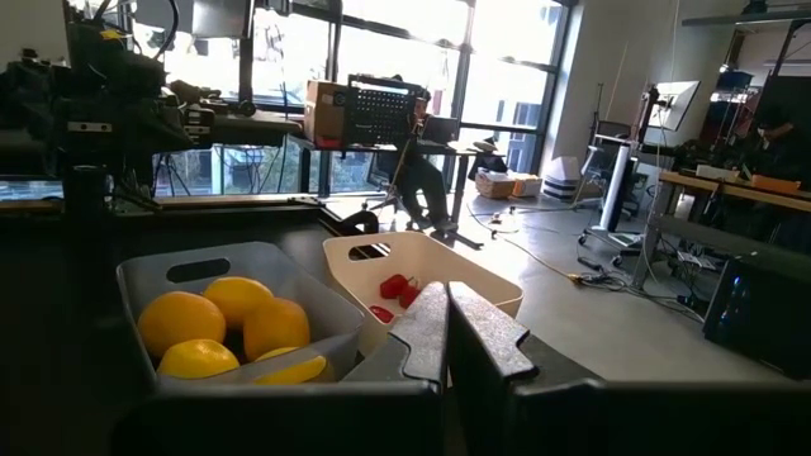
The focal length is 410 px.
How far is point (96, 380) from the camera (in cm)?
32.4
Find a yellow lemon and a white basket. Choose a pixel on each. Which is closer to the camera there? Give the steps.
Yellow lemon: at (237, 293), depth ≈ 36.4 cm
White basket: at (421, 259), depth ≈ 52.3 cm
Comparison: 36.4 < 52.3
Answer: yellow lemon
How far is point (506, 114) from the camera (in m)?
4.71
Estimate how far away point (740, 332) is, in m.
2.18
